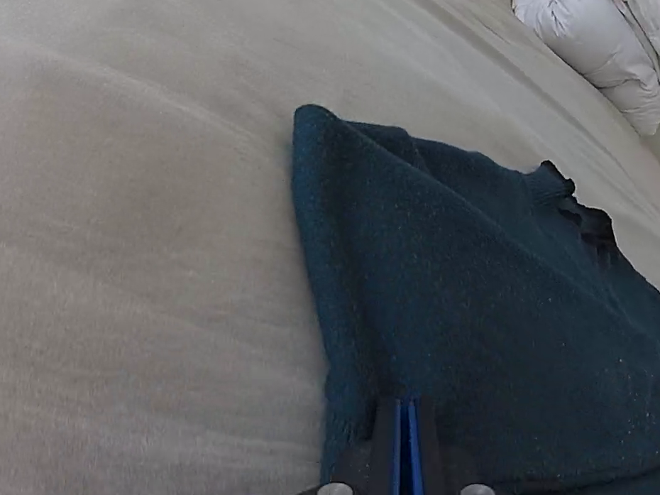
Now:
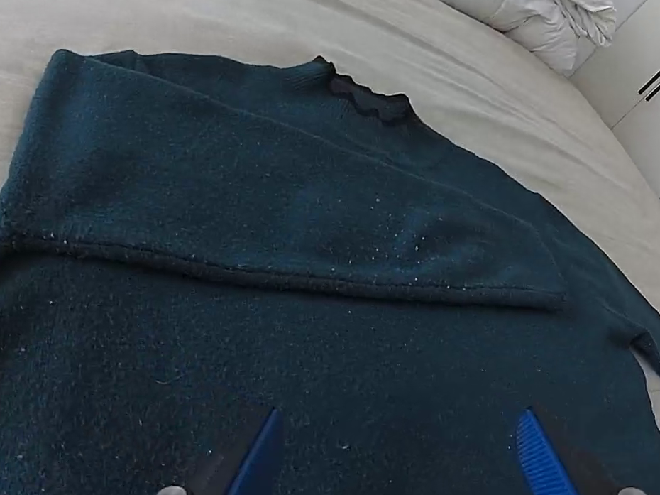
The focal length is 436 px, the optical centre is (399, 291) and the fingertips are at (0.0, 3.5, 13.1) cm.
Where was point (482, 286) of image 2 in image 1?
out of view
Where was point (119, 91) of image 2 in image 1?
[422, 210]
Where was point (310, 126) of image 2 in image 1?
[563, 264]
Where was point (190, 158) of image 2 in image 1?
[512, 330]
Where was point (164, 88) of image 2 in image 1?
[466, 212]
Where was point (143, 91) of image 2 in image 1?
[447, 214]
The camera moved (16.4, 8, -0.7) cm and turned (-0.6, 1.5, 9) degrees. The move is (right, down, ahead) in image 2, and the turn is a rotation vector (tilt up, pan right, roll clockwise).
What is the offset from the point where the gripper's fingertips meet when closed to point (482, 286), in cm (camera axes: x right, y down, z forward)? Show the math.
Same point in image 1: out of view, so can't triangulate
Estimated depth ≈ 27.7 cm
Right of the camera ≈ 5.4 cm
Down from the camera ≈ -0.4 cm
From the fingertips = (right, down, depth) - fingertips = (5.4, -0.4, 27.7) - (0.0, 3.5, 13.1) = (5.4, -3.9, 14.6) cm
If I closed now, would that point be between the fingertips? no
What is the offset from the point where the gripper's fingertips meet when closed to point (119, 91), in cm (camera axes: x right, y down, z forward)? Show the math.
Same point in image 1: (422, 210)
Lens distortion: too large to triangulate
Estimated depth ≈ 19.9 cm
Right of the camera ≈ -16.6 cm
Down from the camera ≈ -11.8 cm
From the fingertips = (right, down, depth) - fingertips = (-16.6, -11.8, 19.9) - (0.0, 3.5, 13.1) = (-16.6, -15.3, 6.8) cm
If I closed now, would that point be between the fingertips? no
